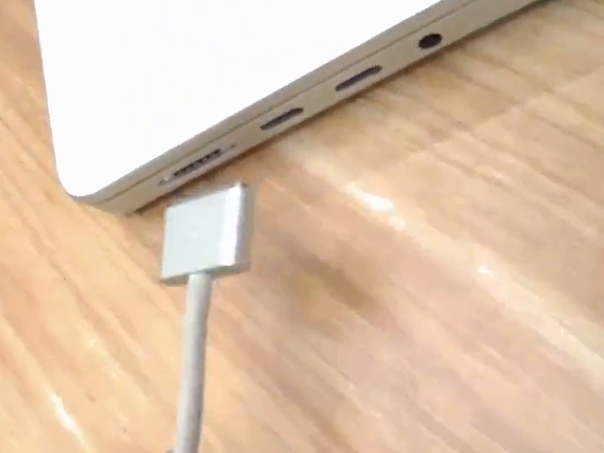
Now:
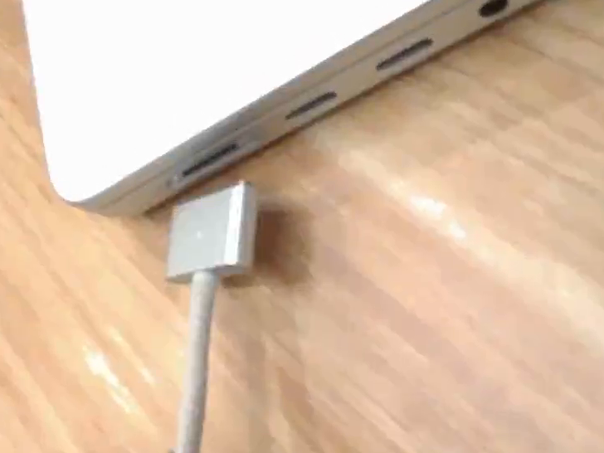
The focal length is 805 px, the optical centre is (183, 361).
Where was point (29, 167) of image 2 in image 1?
[35, 174]
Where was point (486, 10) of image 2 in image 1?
[425, 43]
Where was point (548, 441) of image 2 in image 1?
[470, 390]
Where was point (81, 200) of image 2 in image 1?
[82, 196]
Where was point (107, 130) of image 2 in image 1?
[110, 136]
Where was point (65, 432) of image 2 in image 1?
[60, 402]
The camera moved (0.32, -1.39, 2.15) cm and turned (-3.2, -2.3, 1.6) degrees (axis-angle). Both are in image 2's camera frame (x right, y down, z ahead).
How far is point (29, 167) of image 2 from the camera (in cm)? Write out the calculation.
Match in image 1: (35, 174)
Lens distortion: small
Corrected for the turn = (35, 174) rotated by (3.2, 2.3, -1.6) degrees = (60, 131)
Shift in y = 131 − 167 = -36 px
Pixels from centre = 131 − 361 = -230 px
Depth = (focal length × move down − pixels from centre × move ahead) / shift = (805 × (-1.39) − (-230) × 2.15) / (-36) = (-1118.95 − (-494.5)) / (-36) = -624.45 / (-36) = 17.3 cm
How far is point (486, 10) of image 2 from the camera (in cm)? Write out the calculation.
Match in image 1: (425, 43)
Lens distortion: too large to triangulate
Depth ≈ 10.0 cm
